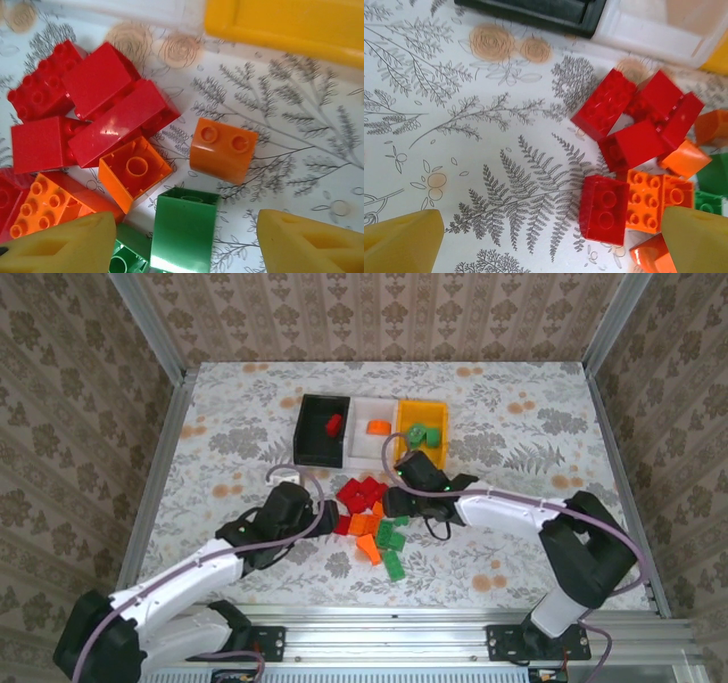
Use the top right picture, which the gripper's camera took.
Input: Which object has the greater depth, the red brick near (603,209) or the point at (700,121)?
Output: the point at (700,121)
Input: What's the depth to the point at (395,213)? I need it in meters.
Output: 0.15 m
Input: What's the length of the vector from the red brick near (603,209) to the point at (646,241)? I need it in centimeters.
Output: 6 cm
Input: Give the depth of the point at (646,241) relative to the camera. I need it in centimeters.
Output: 19 cm
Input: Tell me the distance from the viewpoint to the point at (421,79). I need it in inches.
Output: 7 in
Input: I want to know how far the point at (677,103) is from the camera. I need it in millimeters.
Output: 210 mm
